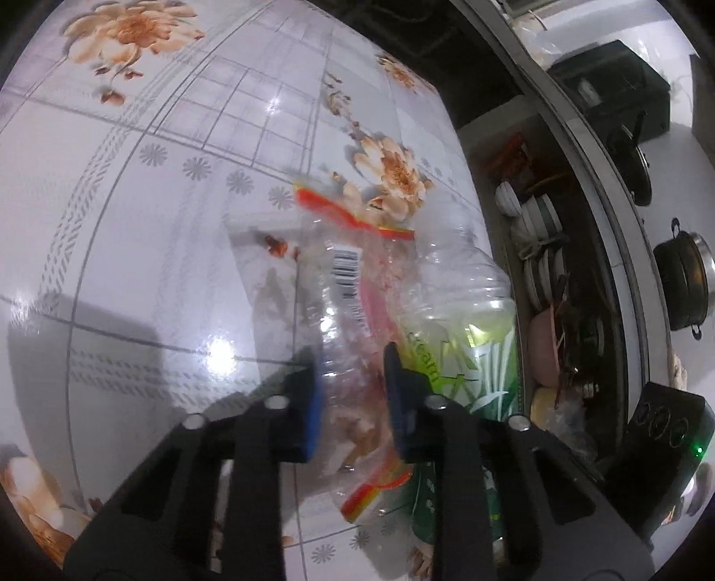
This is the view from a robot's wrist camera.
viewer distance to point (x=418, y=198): 23.4 centimetres
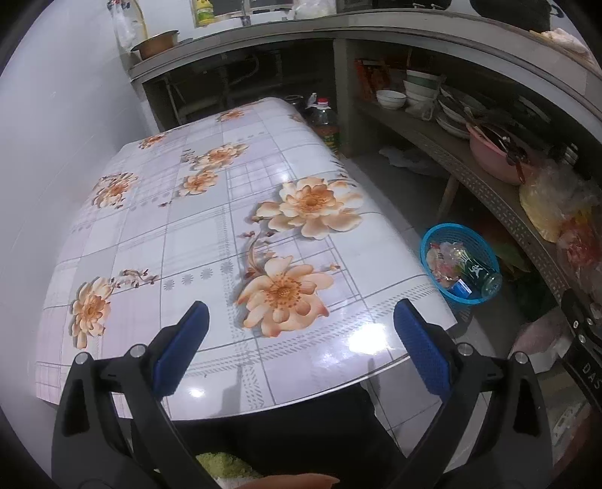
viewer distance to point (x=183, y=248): 25.9 centimetres
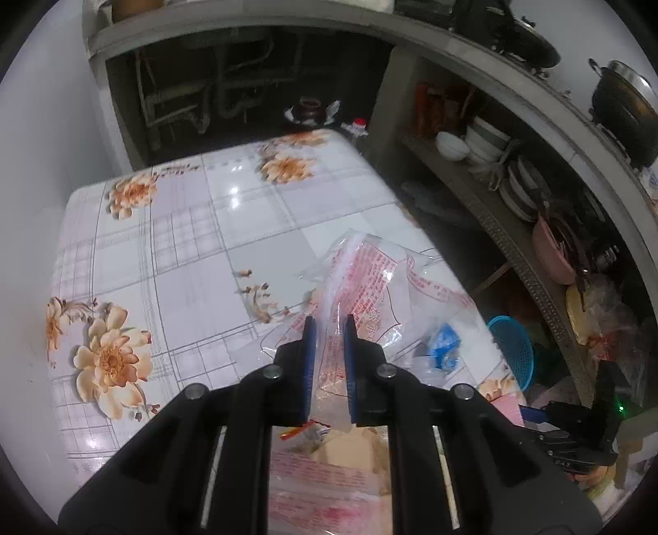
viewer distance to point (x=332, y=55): 92.8 centimetres
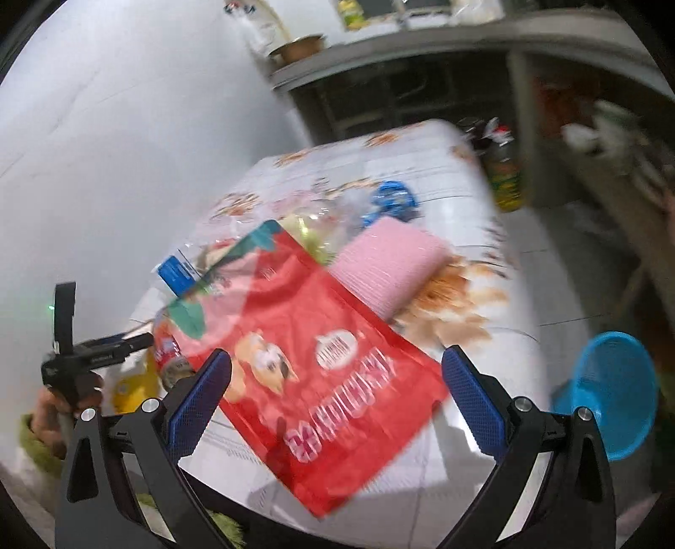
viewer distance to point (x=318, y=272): 21.4 centimetres
